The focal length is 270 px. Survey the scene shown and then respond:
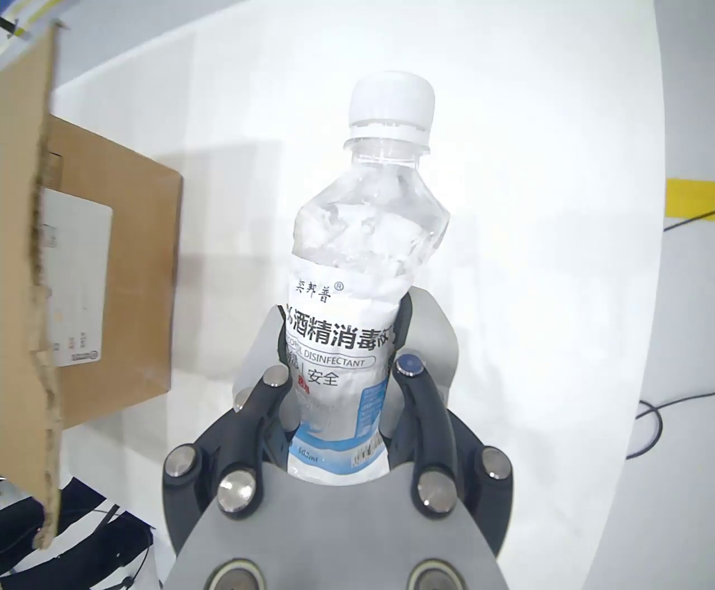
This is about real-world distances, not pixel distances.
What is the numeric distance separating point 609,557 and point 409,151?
0.29 metres

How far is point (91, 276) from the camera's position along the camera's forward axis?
0.704ft

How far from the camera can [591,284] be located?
0.17m

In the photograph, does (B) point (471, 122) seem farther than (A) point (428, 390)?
Yes

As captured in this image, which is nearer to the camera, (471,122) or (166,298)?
(471,122)

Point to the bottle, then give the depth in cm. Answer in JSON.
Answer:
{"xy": [365, 269], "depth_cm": 9.4}

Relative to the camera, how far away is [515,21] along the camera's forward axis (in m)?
0.17

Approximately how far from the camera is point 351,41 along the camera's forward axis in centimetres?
21.2

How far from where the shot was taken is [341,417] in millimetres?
98

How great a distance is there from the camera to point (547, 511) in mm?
179

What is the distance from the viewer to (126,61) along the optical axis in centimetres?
30.4

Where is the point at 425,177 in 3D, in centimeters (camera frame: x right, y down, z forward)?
(5.9, -8.9, 19.8)

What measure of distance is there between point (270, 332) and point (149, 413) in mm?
317

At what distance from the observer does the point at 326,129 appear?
22.3 centimetres

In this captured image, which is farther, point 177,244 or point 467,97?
point 177,244

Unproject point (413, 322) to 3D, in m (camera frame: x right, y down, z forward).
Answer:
(0.022, 0.009, 0.092)

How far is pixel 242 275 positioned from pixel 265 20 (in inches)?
9.80

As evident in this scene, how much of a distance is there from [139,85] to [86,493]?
3.822 ft
